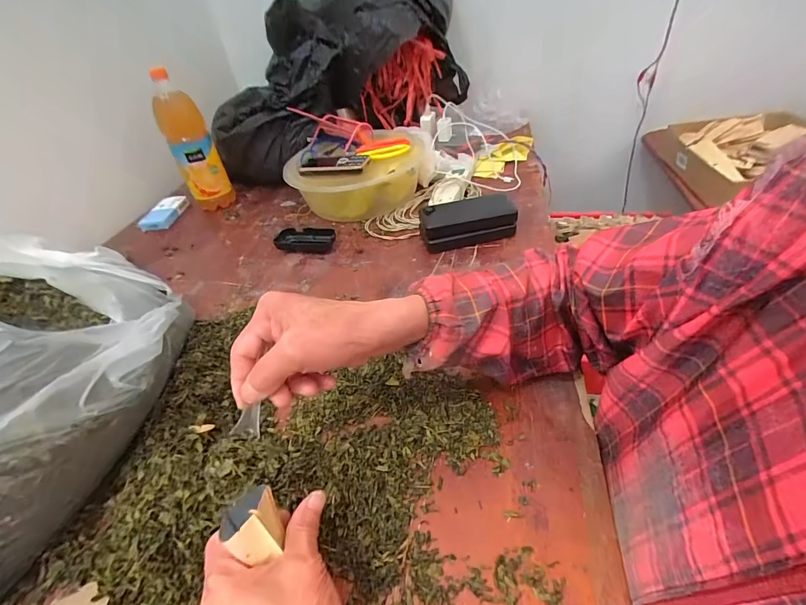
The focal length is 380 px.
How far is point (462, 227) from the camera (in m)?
0.628
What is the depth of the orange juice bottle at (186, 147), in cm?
81.1
